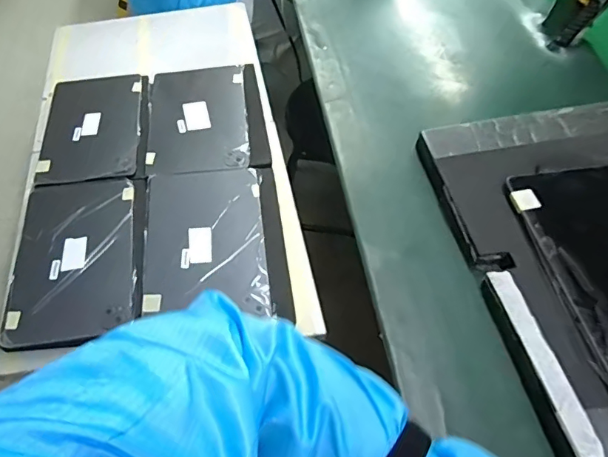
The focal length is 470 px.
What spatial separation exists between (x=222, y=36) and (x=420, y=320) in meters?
0.737

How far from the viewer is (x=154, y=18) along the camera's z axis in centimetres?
100.0

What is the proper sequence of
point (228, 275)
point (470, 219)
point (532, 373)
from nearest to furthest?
point (532, 373)
point (470, 219)
point (228, 275)

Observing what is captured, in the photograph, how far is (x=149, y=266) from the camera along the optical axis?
24.15 inches

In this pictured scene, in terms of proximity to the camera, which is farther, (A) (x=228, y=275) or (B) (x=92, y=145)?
(B) (x=92, y=145)

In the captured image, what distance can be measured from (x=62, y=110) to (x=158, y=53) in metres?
0.263

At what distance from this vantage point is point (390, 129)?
26.46 inches

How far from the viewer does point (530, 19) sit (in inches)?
30.86

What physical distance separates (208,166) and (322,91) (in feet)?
0.671

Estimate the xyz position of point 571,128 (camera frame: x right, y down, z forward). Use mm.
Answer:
(309, -121, 631)

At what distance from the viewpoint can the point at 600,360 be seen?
469mm

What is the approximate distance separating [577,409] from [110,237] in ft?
1.808

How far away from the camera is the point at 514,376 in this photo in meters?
0.480

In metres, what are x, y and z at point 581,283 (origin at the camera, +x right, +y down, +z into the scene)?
(0.254, 0.051, 0.505)

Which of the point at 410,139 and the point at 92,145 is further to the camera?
the point at 92,145

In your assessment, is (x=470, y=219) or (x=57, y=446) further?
(x=470, y=219)

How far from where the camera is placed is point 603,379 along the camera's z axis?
461 mm

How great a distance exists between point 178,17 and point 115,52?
17.3cm

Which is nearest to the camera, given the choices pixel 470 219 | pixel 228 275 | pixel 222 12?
pixel 470 219

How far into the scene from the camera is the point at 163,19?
998mm

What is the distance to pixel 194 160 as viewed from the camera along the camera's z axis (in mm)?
733

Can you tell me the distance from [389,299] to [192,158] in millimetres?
385

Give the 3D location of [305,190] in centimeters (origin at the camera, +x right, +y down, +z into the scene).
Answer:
(-1.0, -12.1, 150.4)
